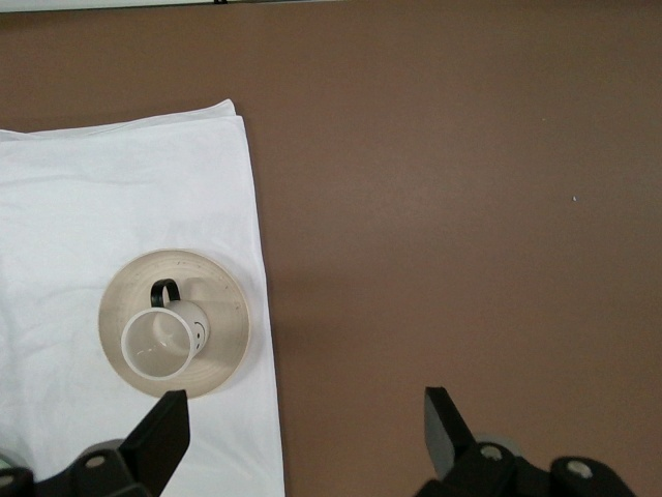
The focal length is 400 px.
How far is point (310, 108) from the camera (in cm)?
59.8
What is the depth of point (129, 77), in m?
0.599
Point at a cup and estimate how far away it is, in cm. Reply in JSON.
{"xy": [163, 335], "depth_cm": 61.1}
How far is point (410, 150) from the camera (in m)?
0.599
